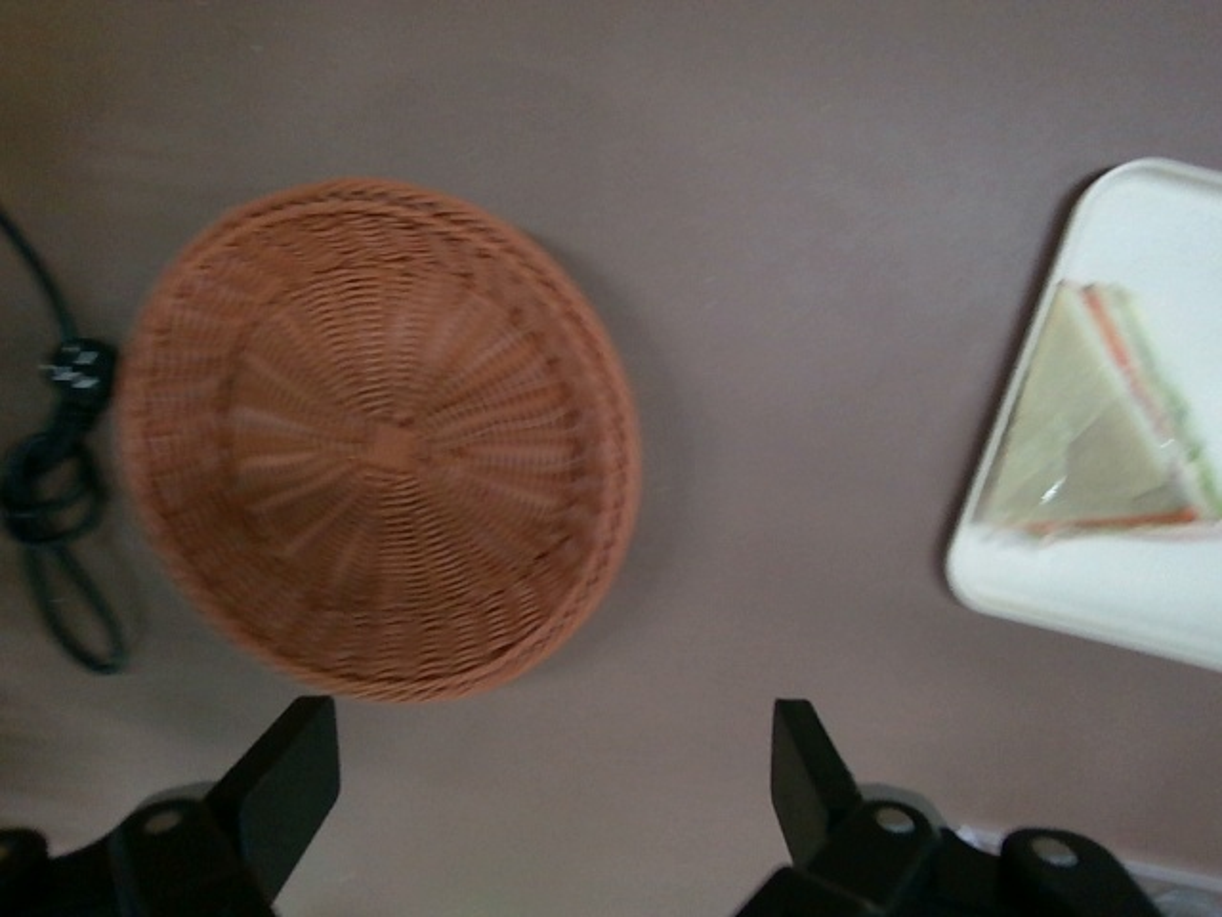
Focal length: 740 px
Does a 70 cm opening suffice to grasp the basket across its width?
Yes

